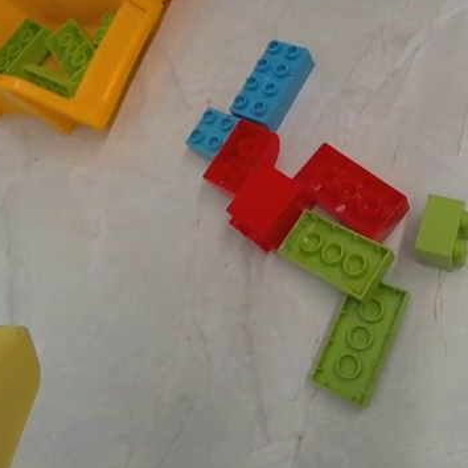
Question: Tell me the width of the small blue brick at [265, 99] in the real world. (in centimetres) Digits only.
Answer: 3

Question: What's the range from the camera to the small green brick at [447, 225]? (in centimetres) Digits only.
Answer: 27

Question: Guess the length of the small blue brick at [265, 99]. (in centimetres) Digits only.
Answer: 6

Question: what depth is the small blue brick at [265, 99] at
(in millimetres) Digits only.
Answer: 356

